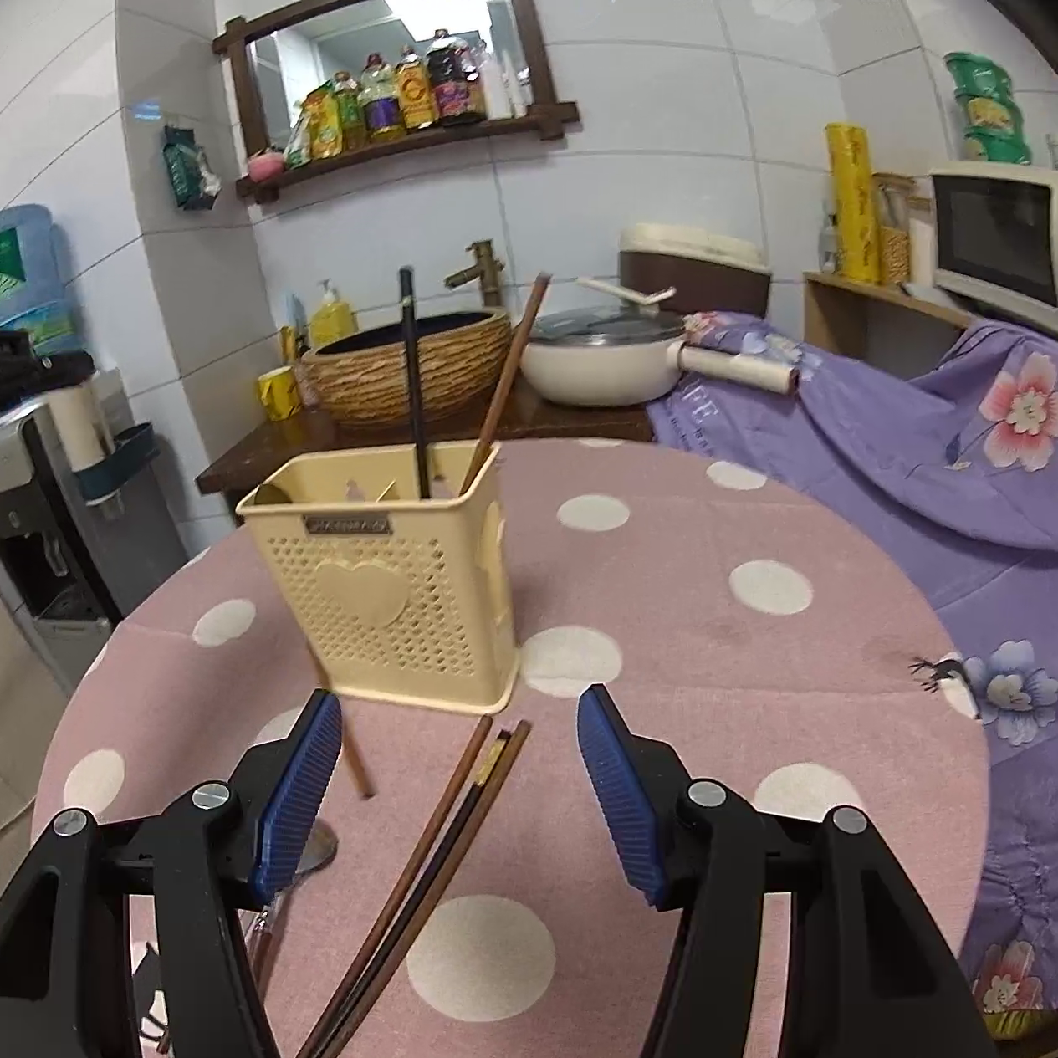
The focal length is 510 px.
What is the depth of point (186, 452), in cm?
90.3
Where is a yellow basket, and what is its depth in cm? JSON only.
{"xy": [395, 590], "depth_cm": 27.3}
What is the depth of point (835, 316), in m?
0.877
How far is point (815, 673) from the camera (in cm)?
28.0
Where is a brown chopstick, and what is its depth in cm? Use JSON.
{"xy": [473, 745], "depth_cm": 29.4}
